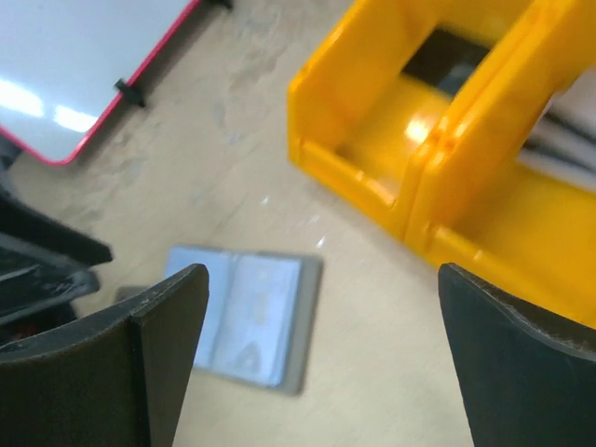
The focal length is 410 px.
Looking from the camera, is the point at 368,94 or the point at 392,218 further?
the point at 368,94

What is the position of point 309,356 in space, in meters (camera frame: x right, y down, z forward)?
(0.009, 0.099, 0.299)

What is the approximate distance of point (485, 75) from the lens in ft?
0.715

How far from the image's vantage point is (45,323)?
0.254 meters

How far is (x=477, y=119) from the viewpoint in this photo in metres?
0.212

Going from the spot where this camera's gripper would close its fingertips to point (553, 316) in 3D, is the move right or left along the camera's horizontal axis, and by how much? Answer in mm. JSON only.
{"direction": "right", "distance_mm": 51}

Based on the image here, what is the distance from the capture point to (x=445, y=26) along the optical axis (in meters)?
0.321

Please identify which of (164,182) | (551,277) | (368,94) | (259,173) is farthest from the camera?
(164,182)

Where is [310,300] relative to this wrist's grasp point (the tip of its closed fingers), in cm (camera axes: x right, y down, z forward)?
(0.1, 4.1, 16.0)

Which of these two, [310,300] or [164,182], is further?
[164,182]

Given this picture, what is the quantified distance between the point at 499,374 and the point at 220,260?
0.285 metres

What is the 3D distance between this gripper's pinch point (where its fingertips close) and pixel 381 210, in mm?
128

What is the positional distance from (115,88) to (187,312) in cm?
43.1

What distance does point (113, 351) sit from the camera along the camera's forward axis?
0.283 feet

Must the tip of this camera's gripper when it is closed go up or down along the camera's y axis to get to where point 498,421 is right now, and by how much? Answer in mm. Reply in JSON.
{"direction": "down", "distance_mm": 31}

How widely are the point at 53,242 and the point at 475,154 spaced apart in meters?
0.294

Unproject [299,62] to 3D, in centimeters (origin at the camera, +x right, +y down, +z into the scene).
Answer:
(0.2, -15.6, 39.7)

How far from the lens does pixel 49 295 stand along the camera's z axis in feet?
0.787

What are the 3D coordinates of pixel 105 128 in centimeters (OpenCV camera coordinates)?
(-23.9, -11.9, 52.4)

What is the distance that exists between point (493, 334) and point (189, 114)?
420mm

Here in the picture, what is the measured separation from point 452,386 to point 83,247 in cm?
27.7

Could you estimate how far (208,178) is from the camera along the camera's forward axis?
0.408m

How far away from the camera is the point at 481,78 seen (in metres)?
0.218

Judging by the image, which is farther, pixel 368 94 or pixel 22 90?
pixel 22 90

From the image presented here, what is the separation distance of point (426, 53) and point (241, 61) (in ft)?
0.667

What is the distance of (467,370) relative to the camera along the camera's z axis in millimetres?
118

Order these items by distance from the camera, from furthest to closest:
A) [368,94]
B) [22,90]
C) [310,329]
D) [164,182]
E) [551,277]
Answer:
[22,90]
[164,182]
[368,94]
[310,329]
[551,277]
